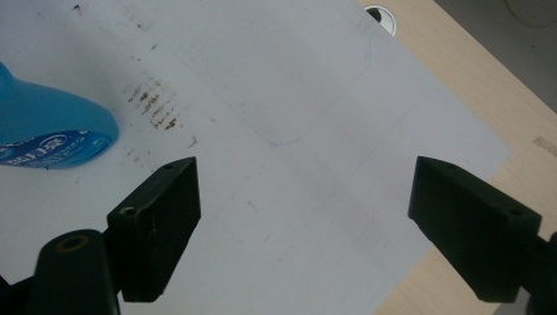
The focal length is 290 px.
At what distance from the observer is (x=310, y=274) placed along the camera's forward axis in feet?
1.039

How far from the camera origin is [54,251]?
60mm

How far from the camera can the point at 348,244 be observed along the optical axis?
0.322 m

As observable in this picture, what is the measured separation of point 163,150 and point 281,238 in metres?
0.165

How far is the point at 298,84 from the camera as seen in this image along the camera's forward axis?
337 mm

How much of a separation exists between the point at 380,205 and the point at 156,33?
0.329 metres

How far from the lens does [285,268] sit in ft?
1.037

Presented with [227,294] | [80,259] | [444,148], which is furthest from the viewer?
[444,148]

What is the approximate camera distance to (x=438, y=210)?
87mm

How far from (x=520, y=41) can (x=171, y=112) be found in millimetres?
1421

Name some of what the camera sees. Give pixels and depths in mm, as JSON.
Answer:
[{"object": "bottle", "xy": [45, 131], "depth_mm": 223}]

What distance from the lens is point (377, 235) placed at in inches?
12.79

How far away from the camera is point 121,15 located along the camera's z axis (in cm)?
33.4

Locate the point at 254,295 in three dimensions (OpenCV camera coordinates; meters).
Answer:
(-0.026, 0.152, 0.312)

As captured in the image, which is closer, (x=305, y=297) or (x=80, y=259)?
(x=80, y=259)

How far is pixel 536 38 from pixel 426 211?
151.8 cm

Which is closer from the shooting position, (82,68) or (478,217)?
(478,217)

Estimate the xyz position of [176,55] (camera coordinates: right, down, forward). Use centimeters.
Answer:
(-11.8, -11.9, 33.2)
